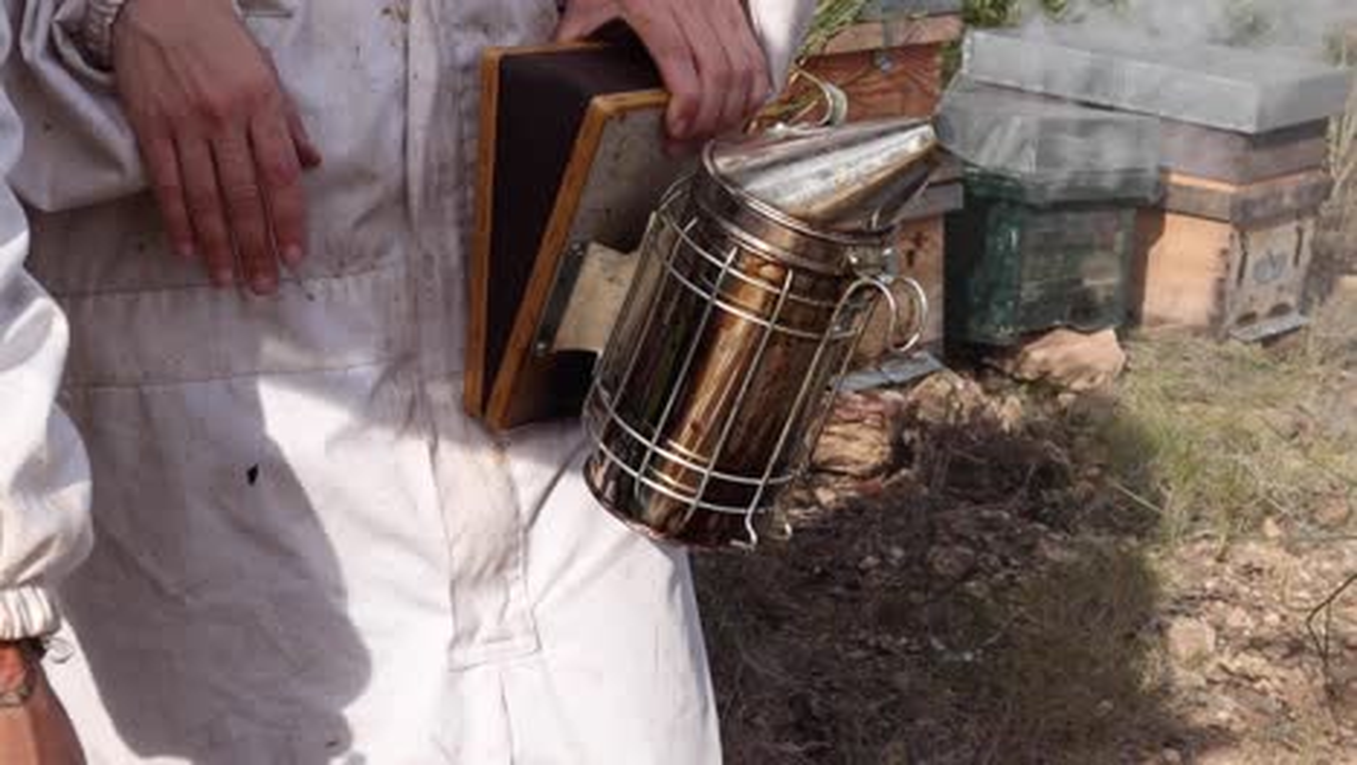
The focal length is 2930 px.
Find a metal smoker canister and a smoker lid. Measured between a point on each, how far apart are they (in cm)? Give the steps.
Metal smoker canister: at (746, 323), depth: about 150.4 cm
Smoker lid: at (827, 175), depth: about 150.3 cm
Offset in the image plane: about 8.7 cm
Depth offset = 150.4 - 150.3 = 0.1 cm
Straight-line distance = sqrt(offset in the image plane^2 + depth offset^2) = sqrt(8.7^2 + 0.1^2) = 8.7 cm
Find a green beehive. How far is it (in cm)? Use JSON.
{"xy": [1042, 215], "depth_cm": 404.6}
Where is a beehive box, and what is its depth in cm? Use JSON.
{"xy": [1181, 140], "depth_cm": 410.7}
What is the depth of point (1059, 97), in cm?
422.1
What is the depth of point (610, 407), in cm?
156.0
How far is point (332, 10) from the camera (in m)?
1.556
